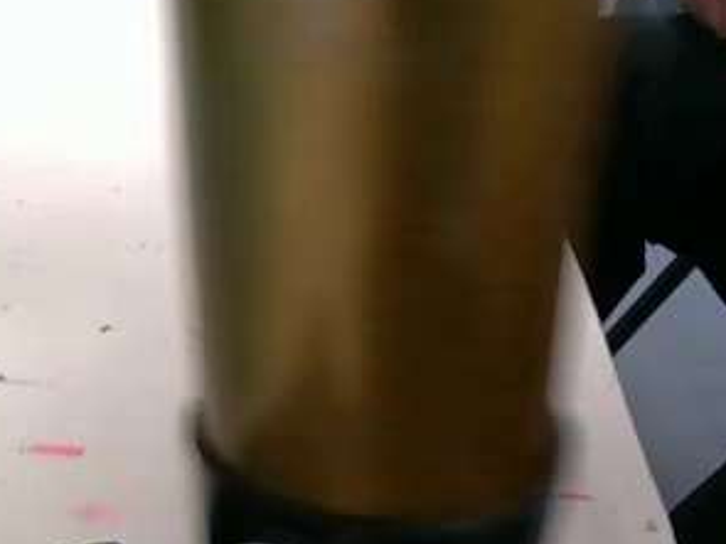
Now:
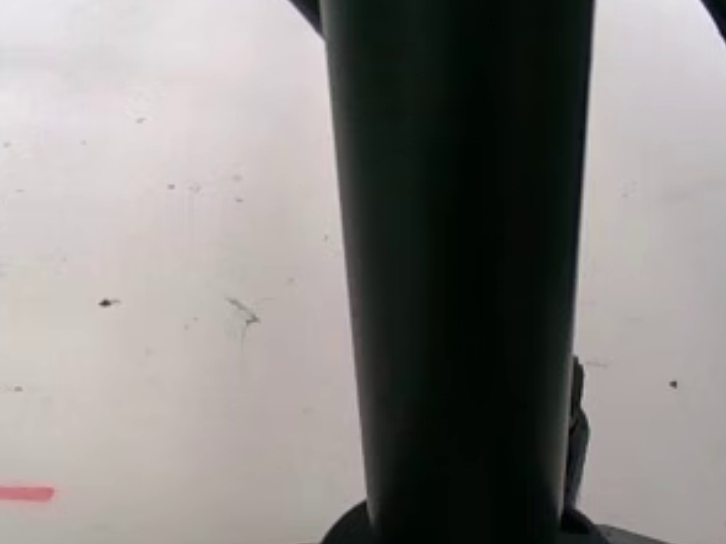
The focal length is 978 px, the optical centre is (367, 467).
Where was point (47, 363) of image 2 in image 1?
[69, 368]
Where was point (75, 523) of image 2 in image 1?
[97, 469]
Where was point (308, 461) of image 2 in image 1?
hidden
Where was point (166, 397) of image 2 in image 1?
[149, 395]
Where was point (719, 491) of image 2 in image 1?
hidden
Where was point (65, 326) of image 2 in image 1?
[78, 344]
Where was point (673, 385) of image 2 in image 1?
hidden
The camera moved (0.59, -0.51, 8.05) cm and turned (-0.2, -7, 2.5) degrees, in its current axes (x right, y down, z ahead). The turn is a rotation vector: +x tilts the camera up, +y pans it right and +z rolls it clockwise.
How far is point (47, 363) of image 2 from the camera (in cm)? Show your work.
Match in image 1: (69, 368)
Lens distortion: small
Corrected for the turn = (69, 368) rotated by (0.2, 7, -2.5) degrees = (191, 378)
Disparity in x = 191 − 47 = 144 px
Pixels from centre = 191 − 367 = -176 px
Depth = (focal length × move right − pixels from centre × move ahead) / disparity = (978 × 0.59 − (-176) × 8.05) / 144 = (577.02 − (-1416.8)) / 144 = 1993.82 / 144 = 13.8 cm
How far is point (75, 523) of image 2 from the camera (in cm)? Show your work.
Match in image 1: (97, 469)
Lens distortion: small
Corrected for the turn = (97, 469) rotated by (0.2, 7, -2.5) degrees = (222, 474)
Disparity in x = 222 − 75 = 147 px
Pixels from centre = 222 − 367 = -145 px
Depth = (focal length × move right − pixels from centre × move ahead) / disparity = (978 × 0.59 − (-145) × 8.05) / 147 = (577.02 − (-1167.25)) / 147 = 1744.27 / 147 = 11.9 cm
